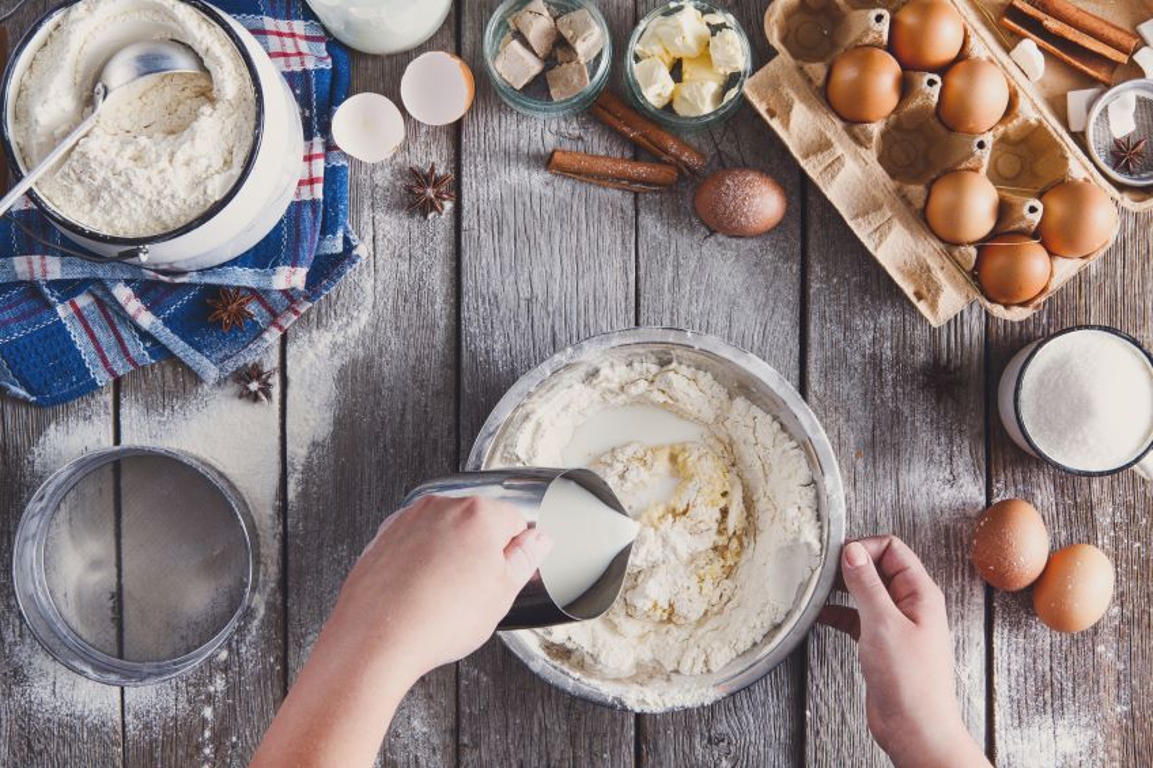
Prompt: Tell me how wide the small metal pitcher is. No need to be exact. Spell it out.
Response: ninety millimetres

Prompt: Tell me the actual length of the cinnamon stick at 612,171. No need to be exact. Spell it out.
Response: eighty millimetres

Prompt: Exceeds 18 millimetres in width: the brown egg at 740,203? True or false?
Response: true

